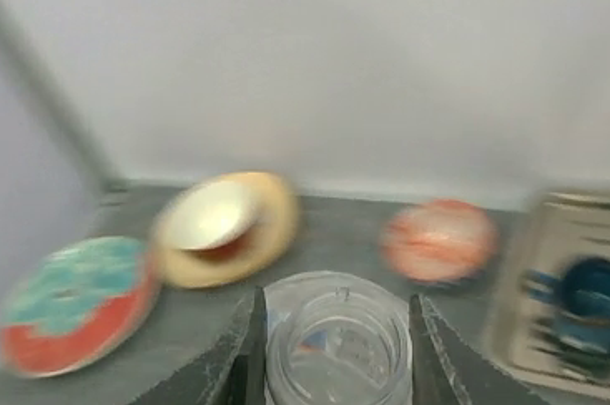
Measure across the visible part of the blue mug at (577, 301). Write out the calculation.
Physical size ~ 9.1 cm
Endpoints: (577, 261), (577, 354)
Apparent size = 354 - 261 = 93 px
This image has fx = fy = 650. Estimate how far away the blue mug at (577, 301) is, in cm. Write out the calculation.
Depth = focal length * physical size / apparent size = 650 * 9.1 / 93 = 63.6 cm
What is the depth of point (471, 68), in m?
0.70
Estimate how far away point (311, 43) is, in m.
0.74
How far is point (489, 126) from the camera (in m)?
0.75
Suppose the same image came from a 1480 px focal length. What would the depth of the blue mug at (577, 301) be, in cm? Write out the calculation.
Depth = focal length * physical size / apparent size = 1480 * 9.1 / 93 = 144.8 cm
